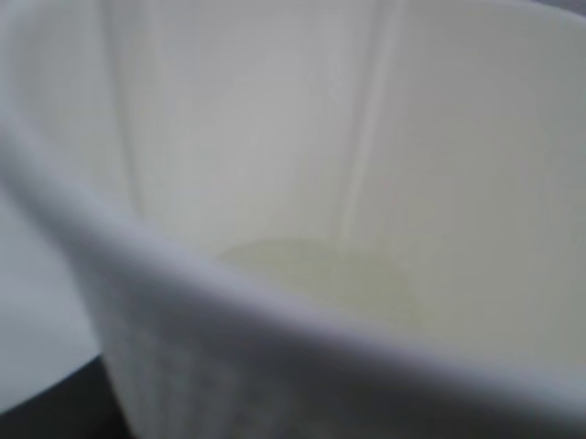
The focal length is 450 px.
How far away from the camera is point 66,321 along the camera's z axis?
226 mm

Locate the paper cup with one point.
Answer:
(276, 183)

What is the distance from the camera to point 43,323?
22.4 cm

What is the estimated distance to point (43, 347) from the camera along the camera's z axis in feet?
0.701

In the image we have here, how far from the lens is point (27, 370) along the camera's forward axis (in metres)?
0.204

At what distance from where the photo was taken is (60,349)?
214 mm

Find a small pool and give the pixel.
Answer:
(320, 279)
